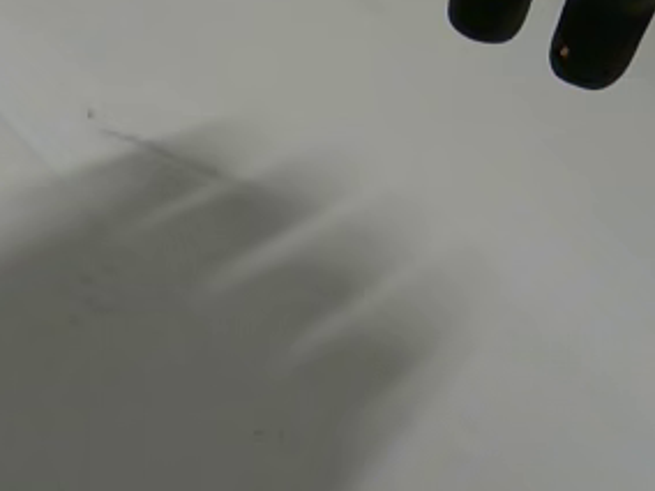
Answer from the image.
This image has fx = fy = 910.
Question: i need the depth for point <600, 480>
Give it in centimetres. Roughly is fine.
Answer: I'd estimate 23 centimetres.

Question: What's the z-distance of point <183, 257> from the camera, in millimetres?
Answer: Approximately 207 millimetres.

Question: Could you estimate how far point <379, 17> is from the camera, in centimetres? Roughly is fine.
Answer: About 36 centimetres from the camera.

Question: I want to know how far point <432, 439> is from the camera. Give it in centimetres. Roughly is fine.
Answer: Somewhere near 21 centimetres.

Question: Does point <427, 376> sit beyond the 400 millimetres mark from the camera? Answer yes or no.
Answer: no

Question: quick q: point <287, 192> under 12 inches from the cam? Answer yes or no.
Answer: yes

